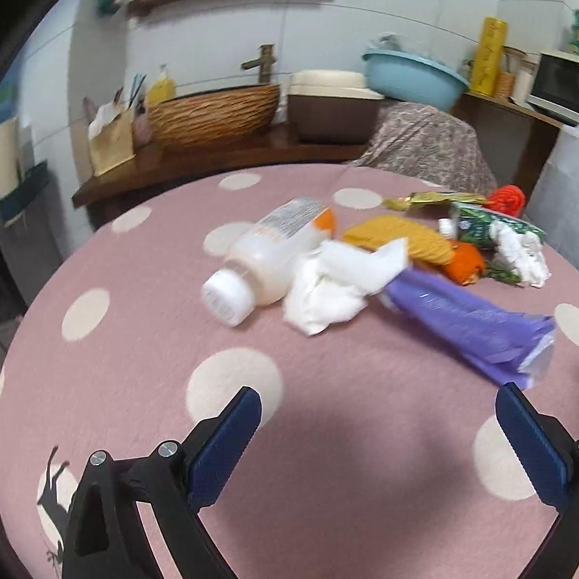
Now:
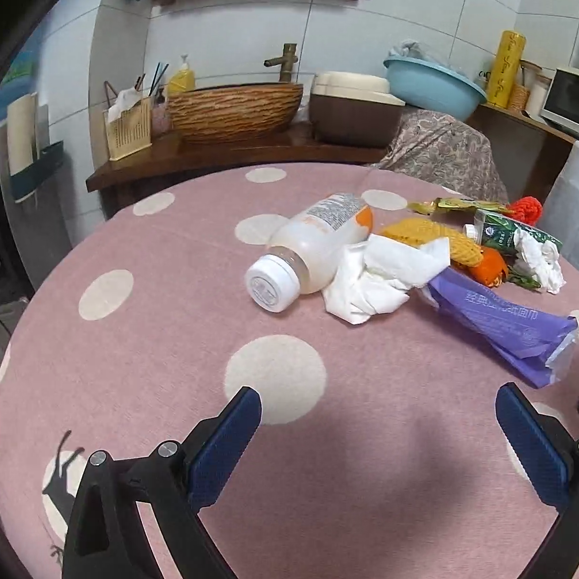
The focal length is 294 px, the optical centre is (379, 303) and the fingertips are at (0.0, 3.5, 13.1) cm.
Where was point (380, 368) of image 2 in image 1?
[339, 378]
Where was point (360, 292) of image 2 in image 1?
[317, 301]
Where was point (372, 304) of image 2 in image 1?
[328, 313]
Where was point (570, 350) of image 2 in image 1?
[549, 352]
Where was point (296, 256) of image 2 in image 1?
[250, 268]
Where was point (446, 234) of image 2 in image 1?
[410, 234]
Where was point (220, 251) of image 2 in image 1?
[190, 264]
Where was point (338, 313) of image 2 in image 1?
[294, 323]
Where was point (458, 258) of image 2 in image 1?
[426, 257]
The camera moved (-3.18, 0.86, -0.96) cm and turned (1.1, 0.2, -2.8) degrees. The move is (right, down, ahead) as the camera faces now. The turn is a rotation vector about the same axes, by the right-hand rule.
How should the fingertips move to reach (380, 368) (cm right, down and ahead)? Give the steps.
Same point in image 1: (339, 378)
Lens distortion: small
Without the rotation = (339, 378) rotated by (-1.1, -0.2, 2.8) degrees = (334, 382)
Disparity in x = 334 - 380 = -46 px
Pixels from centre = 334 - 379 = -45 px
Depth = (focal length * move right - pixels from centre * move ahead) / disparity = (294 * (-3.18) - (-45) * (-0.96)) / (-46) = (-934.92 - 43.2) / (-46) = -978.12 / (-46) = 21.3 cm
Right of the camera = (x - centre x) * depth / focal length = (380 - 379) * 21.3 / 294 = 0.1 cm
Down from the camera = (y - centre y) * depth / focal length = (368 - 303) * 21.3 / 294 = 4.7 cm
Offset = (right, down, depth) - fingertips = (0.1, 4.7, 21.3) - (0.0, 3.5, 13.1) = (0.1, 1.2, 8.2) cm
Between the fingers? no
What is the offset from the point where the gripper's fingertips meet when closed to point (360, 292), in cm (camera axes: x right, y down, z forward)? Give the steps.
Same point in image 1: (317, 301)
Lens distortion: small
Without the rotation = (317, 301) rotated by (-1.1, -0.2, 2.8) degrees = (316, 304)
Disparity in x = 316 - 360 = -44 px
Pixels from centre = 316 - 379 = -63 px
Depth = (focal length * move right - pixels from centre * move ahead) / disparity = (294 * (-3.18) - (-63) * (-0.96)) / (-44) = (-934.92 - 60.48) / (-44) = -995.4 / (-44) = 22.6 cm
Right of the camera = (x - centre x) * depth / focal length = (360 - 379) * 22.6 / 294 = -1.5 cm
Down from the camera = (y - centre y) * depth / focal length = (292 - 303) * 22.6 / 294 = -0.8 cm
Offset = (right, down, depth) - fingertips = (-1.5, -0.8, 22.6) - (0.0, 3.5, 13.1) = (-1.5, -4.3, 9.5) cm
Between the fingers? no
